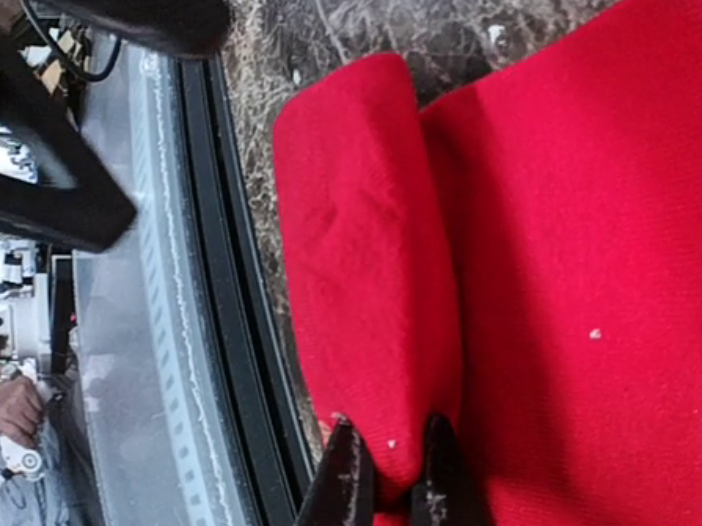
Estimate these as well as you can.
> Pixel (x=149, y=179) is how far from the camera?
about 10.5 inches
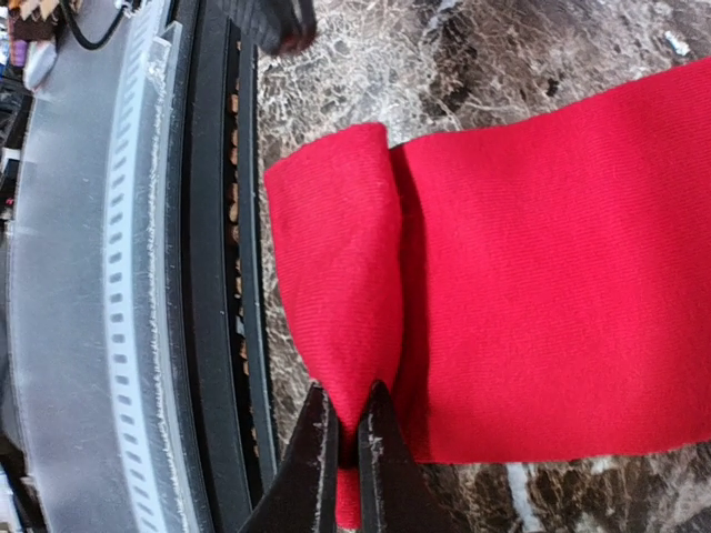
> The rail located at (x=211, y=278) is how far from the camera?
about 5.5 inches
